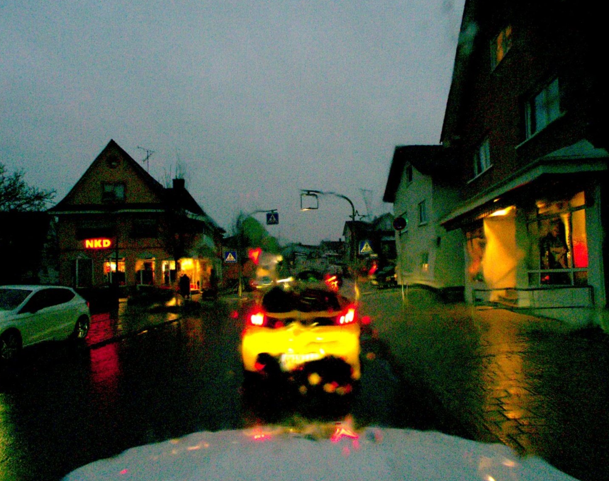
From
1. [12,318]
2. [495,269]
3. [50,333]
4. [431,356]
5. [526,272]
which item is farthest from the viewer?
[495,269]

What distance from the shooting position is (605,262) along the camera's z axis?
8306 millimetres

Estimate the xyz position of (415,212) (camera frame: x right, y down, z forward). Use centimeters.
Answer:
(660, -163, 2451)

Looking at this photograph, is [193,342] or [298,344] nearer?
[298,344]

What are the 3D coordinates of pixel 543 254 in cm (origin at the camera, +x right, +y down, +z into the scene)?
(662, 41, 1135)

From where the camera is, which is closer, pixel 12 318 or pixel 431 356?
pixel 431 356

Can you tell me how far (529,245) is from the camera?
11395 mm

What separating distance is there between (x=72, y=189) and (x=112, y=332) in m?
27.5

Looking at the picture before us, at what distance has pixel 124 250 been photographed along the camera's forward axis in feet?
113

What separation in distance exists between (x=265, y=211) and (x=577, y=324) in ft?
73.3

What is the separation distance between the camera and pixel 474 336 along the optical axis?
8.25 meters

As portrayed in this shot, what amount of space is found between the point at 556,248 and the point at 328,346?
25.6ft

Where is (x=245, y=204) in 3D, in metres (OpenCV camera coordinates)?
(-4.15, -2.40, 29.03)

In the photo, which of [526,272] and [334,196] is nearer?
[526,272]

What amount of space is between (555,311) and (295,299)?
761cm

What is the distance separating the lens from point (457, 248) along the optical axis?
21.2 metres

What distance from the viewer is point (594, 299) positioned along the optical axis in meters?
8.42

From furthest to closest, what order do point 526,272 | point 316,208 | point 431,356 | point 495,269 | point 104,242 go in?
1. point 104,242
2. point 316,208
3. point 495,269
4. point 526,272
5. point 431,356

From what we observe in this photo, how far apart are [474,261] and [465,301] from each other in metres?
1.70

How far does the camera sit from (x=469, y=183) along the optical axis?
16.2 meters

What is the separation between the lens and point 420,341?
27.5 ft

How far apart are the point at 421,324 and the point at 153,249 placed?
28.8m

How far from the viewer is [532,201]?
36.6 feet
